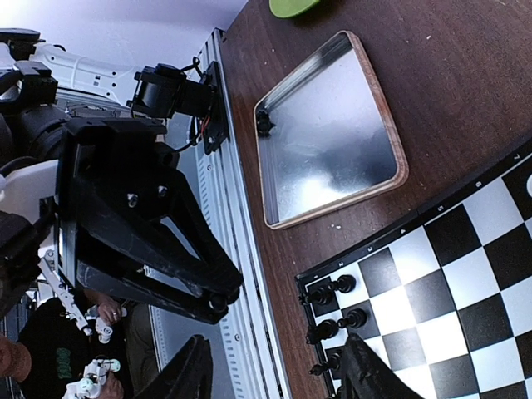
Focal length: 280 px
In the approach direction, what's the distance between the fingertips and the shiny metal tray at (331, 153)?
20.2 cm
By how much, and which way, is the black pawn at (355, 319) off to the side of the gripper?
6.5 cm right
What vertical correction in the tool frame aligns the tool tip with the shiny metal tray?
1.9 cm up
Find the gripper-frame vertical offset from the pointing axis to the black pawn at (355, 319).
8.1 cm down
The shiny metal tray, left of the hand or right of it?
Right
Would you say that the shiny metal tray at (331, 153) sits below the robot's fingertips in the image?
No
